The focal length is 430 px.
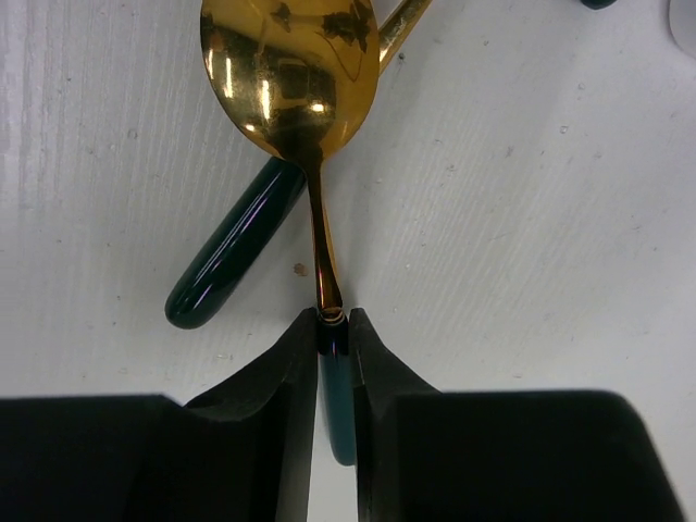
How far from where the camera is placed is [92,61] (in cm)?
10.1

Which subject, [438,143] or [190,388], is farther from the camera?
[190,388]

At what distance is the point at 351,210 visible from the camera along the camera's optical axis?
0.449ft

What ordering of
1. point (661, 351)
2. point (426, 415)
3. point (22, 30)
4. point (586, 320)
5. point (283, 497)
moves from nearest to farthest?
point (426, 415) < point (283, 497) < point (22, 30) < point (586, 320) < point (661, 351)

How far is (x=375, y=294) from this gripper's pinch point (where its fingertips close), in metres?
0.018

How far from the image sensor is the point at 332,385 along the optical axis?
146mm

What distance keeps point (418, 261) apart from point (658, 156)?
97 millimetres

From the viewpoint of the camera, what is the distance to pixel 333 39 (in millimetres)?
98

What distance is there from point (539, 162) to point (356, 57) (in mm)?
79

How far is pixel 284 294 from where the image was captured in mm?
146

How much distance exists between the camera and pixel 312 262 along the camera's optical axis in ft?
0.468

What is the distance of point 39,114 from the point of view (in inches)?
4.07

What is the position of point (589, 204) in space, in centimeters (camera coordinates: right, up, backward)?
(9.0, 2.2, -15.9)

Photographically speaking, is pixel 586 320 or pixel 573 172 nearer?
pixel 573 172

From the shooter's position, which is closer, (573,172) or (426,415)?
(426,415)

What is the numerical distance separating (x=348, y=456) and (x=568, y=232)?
0.399 ft

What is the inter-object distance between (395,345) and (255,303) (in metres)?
0.059

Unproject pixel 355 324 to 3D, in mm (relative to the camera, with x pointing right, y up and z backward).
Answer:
(1, -18, -126)

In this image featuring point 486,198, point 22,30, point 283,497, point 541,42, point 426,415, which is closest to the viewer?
point 426,415

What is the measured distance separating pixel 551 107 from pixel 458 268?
0.202ft

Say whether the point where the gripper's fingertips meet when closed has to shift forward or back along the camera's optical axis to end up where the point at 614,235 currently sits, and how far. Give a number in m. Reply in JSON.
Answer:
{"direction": "forward", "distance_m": 0.021}

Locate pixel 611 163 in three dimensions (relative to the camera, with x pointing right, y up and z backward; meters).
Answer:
(0.094, 0.036, -0.153)

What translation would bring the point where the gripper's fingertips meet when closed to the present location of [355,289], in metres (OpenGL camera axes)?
(0.007, 0.010, -0.003)

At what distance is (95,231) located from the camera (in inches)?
4.73

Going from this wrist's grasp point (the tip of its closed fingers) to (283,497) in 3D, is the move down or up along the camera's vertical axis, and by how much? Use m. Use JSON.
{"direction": "down", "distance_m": 0.020}

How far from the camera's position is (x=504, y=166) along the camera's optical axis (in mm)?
143

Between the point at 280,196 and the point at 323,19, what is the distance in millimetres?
46
